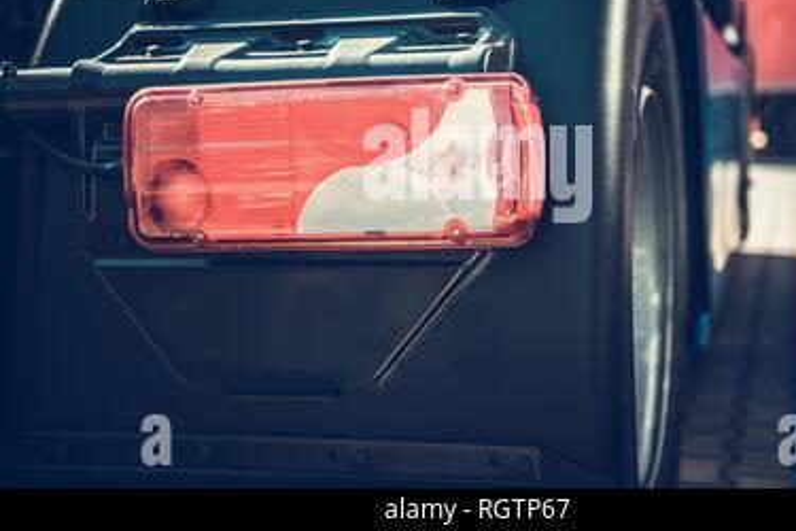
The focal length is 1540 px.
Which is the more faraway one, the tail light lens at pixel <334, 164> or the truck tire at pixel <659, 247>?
truck tire
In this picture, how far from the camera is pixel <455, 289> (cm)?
158.8
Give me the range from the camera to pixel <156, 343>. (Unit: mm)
1643
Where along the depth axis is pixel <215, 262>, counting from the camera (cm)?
162.2
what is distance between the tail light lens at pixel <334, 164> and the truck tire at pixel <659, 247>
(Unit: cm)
76.6
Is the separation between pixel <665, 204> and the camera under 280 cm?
yes
